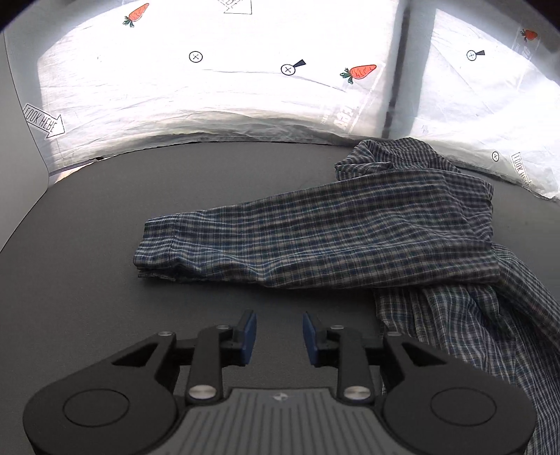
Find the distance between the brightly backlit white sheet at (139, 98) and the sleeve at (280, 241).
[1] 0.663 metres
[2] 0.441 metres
2
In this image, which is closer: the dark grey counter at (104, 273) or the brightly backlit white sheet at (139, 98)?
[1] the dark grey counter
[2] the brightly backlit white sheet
1
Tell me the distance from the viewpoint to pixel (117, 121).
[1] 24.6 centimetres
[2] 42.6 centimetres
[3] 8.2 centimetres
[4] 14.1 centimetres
2
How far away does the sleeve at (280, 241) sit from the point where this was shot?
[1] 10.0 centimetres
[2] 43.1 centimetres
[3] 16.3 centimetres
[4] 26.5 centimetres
4
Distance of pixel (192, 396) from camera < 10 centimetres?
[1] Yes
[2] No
1
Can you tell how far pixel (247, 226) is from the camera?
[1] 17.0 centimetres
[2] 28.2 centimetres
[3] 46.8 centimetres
2
